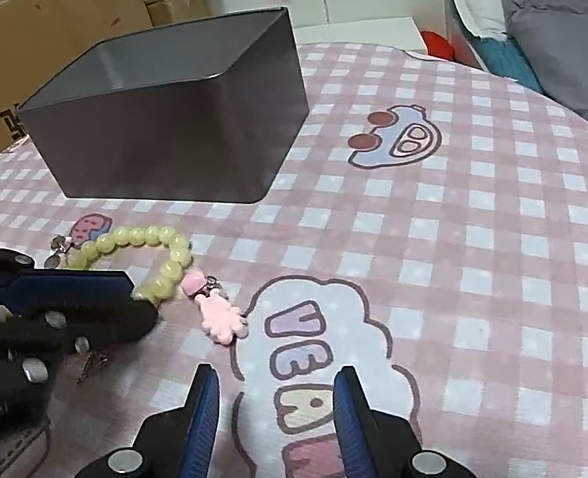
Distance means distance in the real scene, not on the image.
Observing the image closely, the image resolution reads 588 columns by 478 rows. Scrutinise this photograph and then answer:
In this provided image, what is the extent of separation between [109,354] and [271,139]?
0.12 meters

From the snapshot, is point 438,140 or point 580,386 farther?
point 438,140

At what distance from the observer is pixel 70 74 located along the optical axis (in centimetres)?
24.3

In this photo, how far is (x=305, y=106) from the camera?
26.0 cm

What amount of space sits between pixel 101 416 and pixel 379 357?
101mm

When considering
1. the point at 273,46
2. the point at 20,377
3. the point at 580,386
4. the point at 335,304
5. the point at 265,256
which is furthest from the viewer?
the point at 273,46

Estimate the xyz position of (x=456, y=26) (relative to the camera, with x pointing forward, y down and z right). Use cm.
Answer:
(112.9, -61.2, 46.7)

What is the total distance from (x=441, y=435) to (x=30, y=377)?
0.381 feet

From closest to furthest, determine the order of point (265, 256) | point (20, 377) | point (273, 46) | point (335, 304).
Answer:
1. point (20, 377)
2. point (335, 304)
3. point (265, 256)
4. point (273, 46)

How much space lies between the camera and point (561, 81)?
2.223 ft

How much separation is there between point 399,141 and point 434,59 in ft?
0.37

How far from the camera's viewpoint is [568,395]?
0.388 feet

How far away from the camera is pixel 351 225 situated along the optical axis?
190 millimetres

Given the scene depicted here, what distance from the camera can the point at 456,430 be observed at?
12.0 centimetres

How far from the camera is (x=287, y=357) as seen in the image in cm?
15.0

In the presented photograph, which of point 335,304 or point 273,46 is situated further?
point 273,46

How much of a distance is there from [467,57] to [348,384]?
116.3cm

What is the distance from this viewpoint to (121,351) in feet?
0.54

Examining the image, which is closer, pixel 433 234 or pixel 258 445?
pixel 258 445

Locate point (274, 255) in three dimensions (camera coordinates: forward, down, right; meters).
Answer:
(0.186, 0.007, -0.008)

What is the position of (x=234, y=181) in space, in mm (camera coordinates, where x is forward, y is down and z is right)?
(207, -27, -28)

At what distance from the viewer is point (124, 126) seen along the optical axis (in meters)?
0.20

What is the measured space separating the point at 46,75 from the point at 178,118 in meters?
0.75
